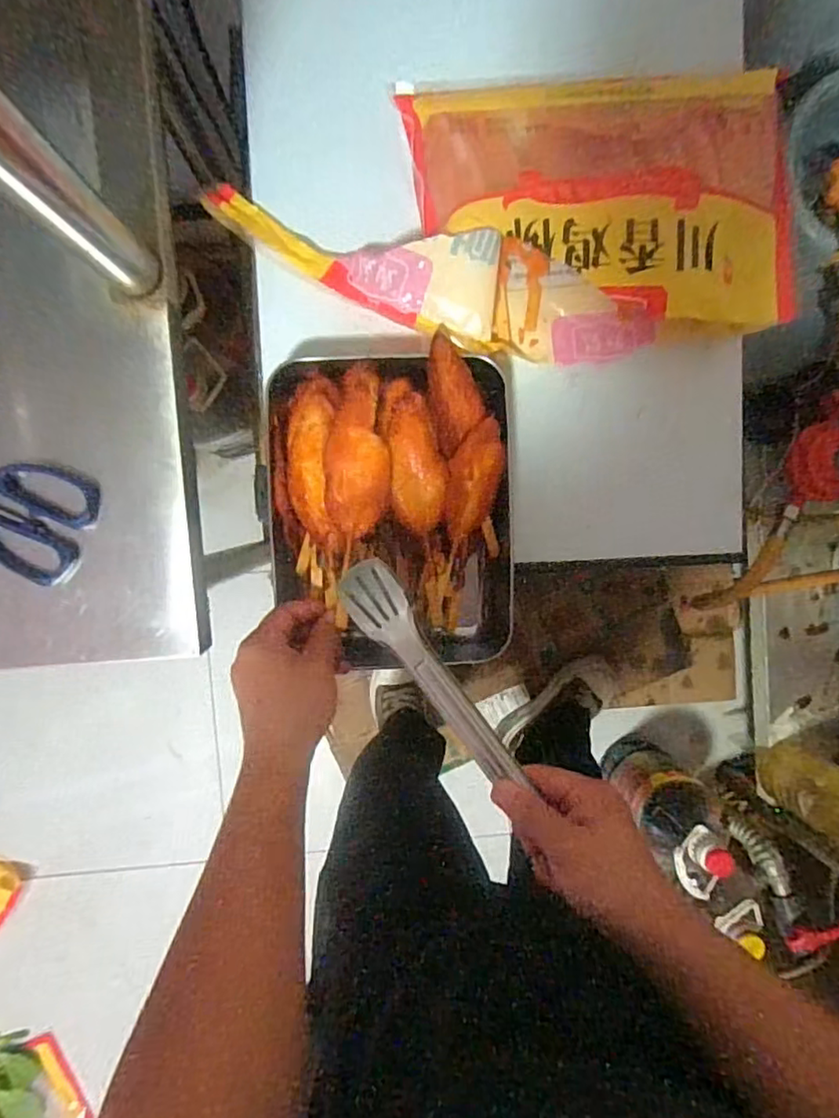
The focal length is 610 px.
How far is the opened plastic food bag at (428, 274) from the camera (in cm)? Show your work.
Endpoints: (201, 194), (642, 346)
Physical size ≈ 38.8 cm
Apparent size = √((642 − 201)² + (346 − 194)²) = 466 px
Distance = focal length × physical size / apparent size = 610 × 38.8 / 466 = 50.8 cm
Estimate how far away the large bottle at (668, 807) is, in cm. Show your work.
Endpoints: (623, 735), (720, 882)
Physical size ≈ 31.9 cm
Apparent size = √((720 − 623)² + (882 − 735)²) = 176 px
Distance = focal length × physical size / apparent size = 610 × 31.9 / 176 = 110.6 cm
